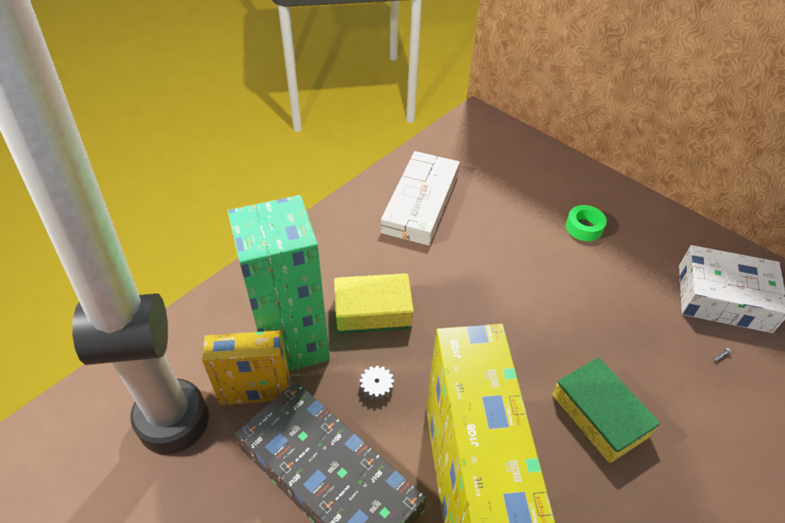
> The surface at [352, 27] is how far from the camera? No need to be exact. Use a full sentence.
Along the camera's viewing axis, the surface at [352, 27] is 2495 millimetres out.
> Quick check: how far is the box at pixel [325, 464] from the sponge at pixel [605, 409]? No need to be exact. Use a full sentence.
The 3D distance between the box at pixel [325, 464] and the sponge at pixel [605, 409] comes to 294 millimetres.
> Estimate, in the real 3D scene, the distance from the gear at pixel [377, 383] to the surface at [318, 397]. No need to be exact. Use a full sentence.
The distance separating the gear at pixel [377, 383] and the surface at [318, 397] is roughly 67 millimetres.
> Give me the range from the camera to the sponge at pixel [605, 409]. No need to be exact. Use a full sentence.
The distance from the camera to the sponge at pixel [605, 409] is 653 millimetres.
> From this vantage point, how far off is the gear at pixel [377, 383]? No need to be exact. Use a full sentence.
The gear at pixel [377, 383] lies at roughly 688 millimetres from the camera.
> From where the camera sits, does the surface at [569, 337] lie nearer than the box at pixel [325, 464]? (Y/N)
N.
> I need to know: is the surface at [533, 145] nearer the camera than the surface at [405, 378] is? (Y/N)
N.
